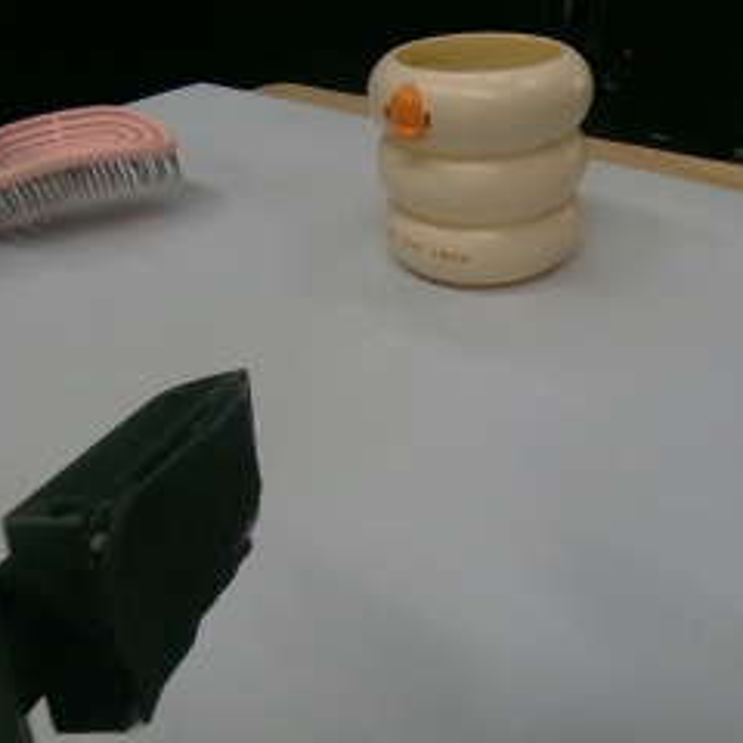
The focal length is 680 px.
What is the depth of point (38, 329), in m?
0.314
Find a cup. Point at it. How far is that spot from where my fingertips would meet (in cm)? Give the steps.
Where the fingertips would meet: at (525, 409), depth ≈ 11.2 cm
Cup: at (484, 153), depth ≈ 28.5 cm
Forward = object depth − fingertip depth = 28.5 − 11.2 = 17.3 cm
Right of the fingertips ≈ -0.4 cm
Down from the fingertips ≈ -9.9 cm
Straight-line distance = √(forward² + right² + down²) = √(17.3² + (-0.4)² + (-9.9)²) = 19.9 cm
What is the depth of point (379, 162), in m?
0.318
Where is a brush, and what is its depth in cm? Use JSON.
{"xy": [63, 153], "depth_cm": 37.7}
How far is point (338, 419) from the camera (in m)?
0.256
